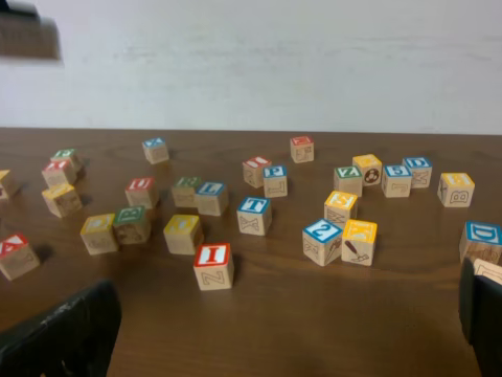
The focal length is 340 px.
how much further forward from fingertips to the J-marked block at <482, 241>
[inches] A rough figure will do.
Approximately 8 inches.
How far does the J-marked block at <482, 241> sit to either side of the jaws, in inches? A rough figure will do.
7 inches to the right.
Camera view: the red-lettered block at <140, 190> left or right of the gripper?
Left.
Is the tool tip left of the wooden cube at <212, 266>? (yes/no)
No.
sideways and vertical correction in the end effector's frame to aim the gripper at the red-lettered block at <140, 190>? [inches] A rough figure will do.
7 inches to the left, 4 inches down.
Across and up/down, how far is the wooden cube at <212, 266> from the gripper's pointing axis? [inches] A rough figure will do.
3 inches to the left, 5 inches down.
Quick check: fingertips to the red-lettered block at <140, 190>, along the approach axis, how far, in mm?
Approximately 305 millimetres.
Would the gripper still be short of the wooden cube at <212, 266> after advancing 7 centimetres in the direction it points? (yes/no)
Yes.
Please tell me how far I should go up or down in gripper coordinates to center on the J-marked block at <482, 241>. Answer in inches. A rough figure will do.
4 inches down.
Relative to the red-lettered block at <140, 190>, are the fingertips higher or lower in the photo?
Lower.
